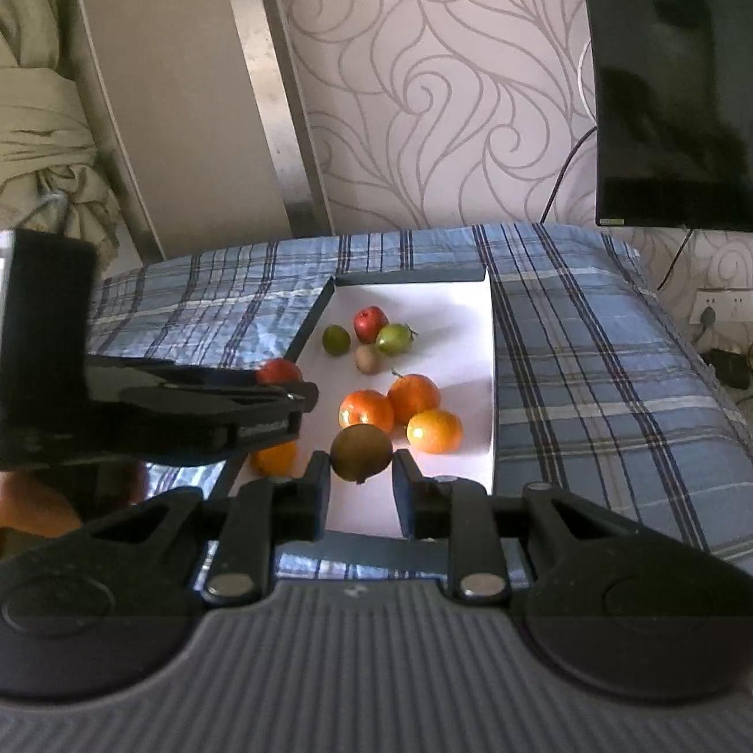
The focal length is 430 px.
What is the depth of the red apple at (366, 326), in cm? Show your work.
Actual span ≈ 3.3 cm
Opposite edges: (357, 336), (382, 311)
Span in pixels = sqrt((382 - 357)^2 + (336 - 311)^2) = 35 px
Distance = focal length * actual span / span in pixels = 430 * 3.3 / 35 = 40.5 cm
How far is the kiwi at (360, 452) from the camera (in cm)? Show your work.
Actual span ≈ 1.8 cm
Opposite edges: (345, 428), (374, 474)
Span in pixels = sqrt((374 - 345)^2 + (474 - 428)^2) = 54 px
Distance = focal length * actual span / span in pixels = 430 * 1.8 / 54 = 14.3 cm
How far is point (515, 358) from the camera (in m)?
0.369
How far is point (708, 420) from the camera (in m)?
0.257
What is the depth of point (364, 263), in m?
0.563
